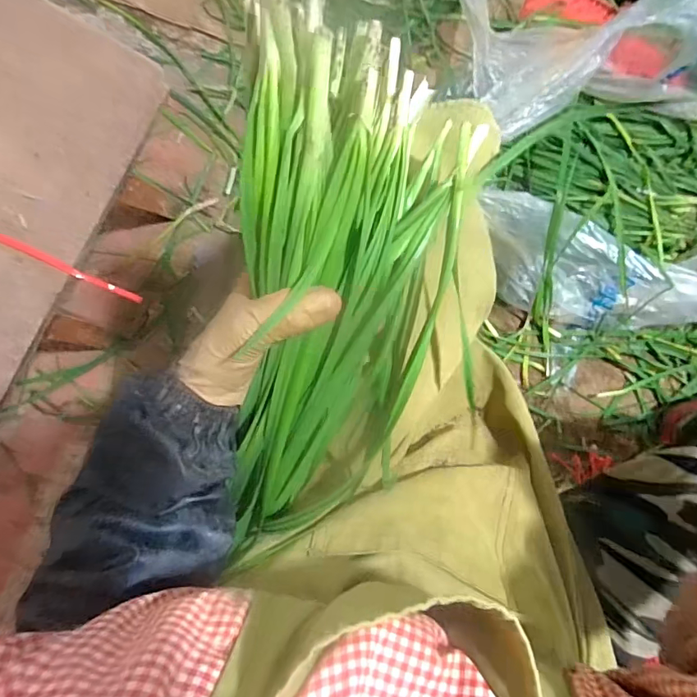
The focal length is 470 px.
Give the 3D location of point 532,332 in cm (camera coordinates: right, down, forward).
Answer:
(32.3, -2.6, 80.3)

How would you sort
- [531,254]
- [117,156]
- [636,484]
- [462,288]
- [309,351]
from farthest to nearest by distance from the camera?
1. [531,254]
2. [117,156]
3. [636,484]
4. [462,288]
5. [309,351]

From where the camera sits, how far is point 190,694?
196mm

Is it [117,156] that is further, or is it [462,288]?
[117,156]

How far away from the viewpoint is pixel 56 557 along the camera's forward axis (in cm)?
32.2

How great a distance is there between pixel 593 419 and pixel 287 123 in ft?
2.512

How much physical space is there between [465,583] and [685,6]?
776 mm

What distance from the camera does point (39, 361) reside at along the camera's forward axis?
78.1 centimetres

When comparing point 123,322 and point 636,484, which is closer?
point 636,484

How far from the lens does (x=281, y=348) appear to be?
29.4 centimetres

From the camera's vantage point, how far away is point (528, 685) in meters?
0.193

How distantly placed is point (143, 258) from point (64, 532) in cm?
57.3

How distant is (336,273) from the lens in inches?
11.10

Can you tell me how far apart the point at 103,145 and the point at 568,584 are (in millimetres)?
576

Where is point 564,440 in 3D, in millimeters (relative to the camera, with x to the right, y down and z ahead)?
(382, 163, 796)

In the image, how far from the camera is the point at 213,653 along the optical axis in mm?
221

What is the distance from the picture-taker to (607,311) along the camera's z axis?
786 millimetres

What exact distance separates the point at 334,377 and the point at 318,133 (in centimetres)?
13.9

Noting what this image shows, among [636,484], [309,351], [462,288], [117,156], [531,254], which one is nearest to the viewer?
[309,351]

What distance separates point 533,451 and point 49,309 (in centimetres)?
47.4

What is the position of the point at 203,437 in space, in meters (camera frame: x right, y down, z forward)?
(-0.090, 0.057, 0.306)

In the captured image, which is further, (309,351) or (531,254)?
(531,254)

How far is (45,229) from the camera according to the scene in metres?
0.478
